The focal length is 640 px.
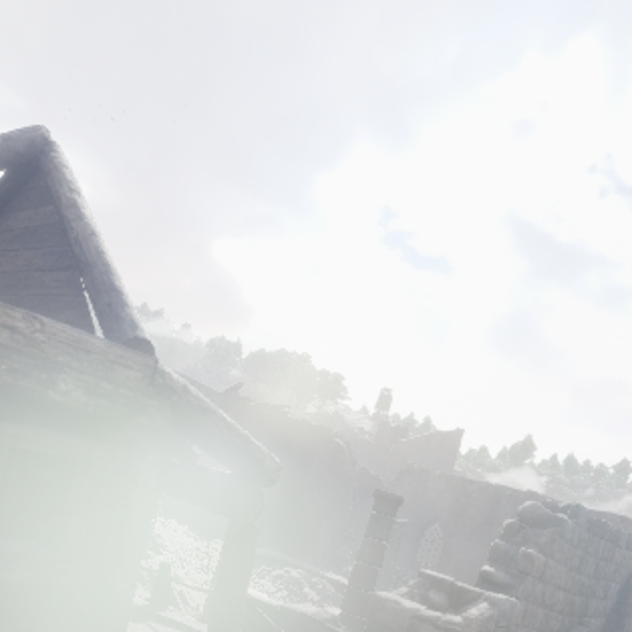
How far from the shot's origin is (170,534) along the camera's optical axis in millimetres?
20408

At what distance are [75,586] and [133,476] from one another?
1243 mm

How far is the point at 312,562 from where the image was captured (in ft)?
92.8

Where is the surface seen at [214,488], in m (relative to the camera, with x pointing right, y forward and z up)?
(-1.36, 8.17, -2.31)

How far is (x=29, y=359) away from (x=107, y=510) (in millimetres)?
1762

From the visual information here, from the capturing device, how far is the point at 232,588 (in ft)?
25.1

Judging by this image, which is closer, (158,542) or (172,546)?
(158,542)

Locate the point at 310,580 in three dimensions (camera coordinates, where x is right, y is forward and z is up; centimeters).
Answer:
(-22, 2259, -989)

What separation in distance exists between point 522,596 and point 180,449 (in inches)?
236

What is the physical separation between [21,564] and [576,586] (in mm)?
10893

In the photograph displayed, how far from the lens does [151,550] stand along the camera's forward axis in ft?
54.9

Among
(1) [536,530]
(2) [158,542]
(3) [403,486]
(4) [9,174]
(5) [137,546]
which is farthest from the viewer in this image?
(3) [403,486]

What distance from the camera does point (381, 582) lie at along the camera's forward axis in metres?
26.2

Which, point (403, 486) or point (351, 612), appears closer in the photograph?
point (351, 612)

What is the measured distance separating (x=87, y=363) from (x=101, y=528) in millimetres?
1702

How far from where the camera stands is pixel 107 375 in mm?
6281

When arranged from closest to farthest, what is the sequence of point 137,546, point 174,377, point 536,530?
point 137,546 → point 174,377 → point 536,530

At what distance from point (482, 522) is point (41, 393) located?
3603 cm

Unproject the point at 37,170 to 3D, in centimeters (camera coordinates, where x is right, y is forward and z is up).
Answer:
(-440, 1025, 219)

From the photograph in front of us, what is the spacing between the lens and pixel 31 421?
570cm

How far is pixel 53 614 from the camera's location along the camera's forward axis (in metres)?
5.76

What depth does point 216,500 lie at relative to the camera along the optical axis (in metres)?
8.11

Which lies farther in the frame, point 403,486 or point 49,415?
point 403,486
